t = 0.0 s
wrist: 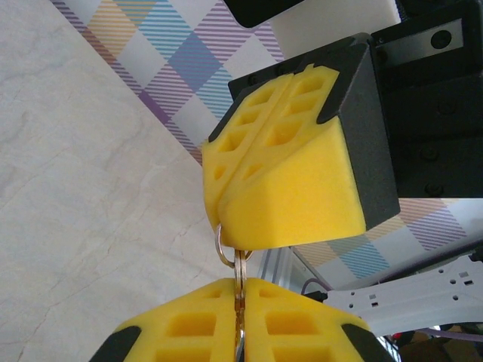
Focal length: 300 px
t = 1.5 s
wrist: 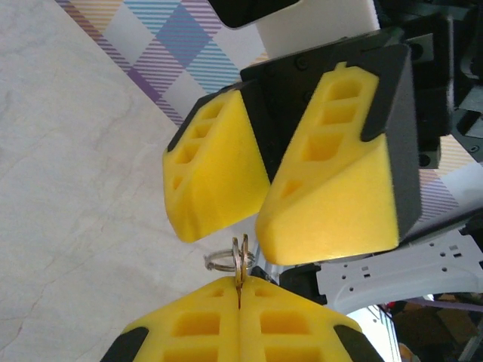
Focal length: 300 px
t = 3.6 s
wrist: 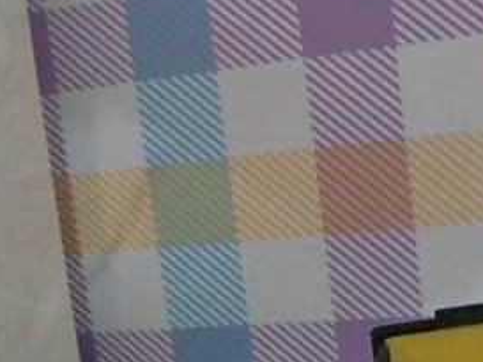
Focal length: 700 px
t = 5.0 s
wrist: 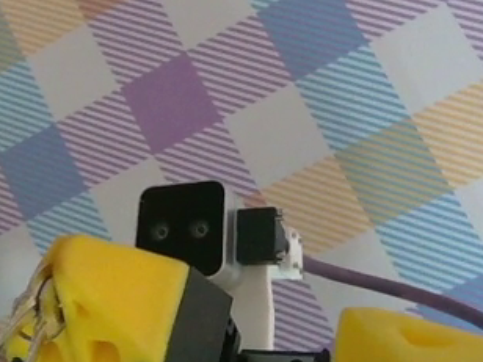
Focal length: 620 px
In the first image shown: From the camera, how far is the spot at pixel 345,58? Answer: 3.8 in from the camera.
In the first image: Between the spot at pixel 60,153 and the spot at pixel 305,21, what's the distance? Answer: Best guess: 15.7 in.
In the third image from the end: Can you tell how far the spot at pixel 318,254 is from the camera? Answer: Somewhere near 3.0 in.
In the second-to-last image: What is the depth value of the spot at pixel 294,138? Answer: About 27.1 in from the camera.
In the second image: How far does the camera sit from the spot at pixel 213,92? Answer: It's roughly 25.3 in from the lens.
